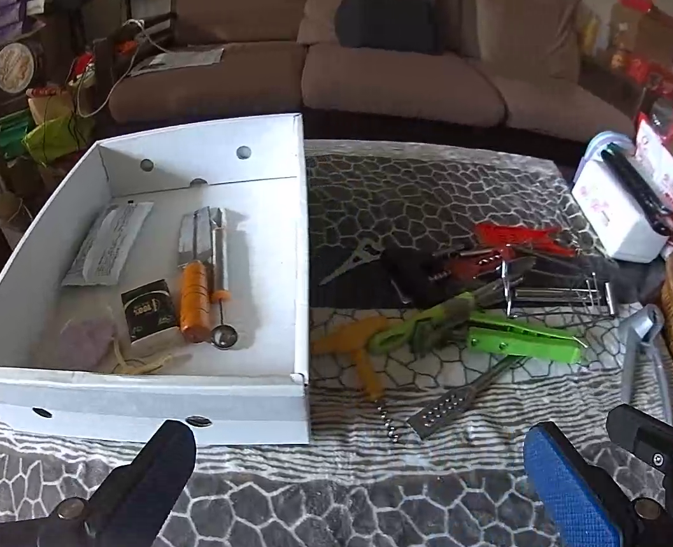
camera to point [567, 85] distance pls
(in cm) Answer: 130.2 cm.
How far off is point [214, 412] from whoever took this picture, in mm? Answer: 244 mm.
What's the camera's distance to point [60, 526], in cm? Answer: 5.7 cm.
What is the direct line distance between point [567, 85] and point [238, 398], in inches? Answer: 67.7 in.
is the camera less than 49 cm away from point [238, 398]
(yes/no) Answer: Yes.
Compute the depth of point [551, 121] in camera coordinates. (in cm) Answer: 111.8 cm.
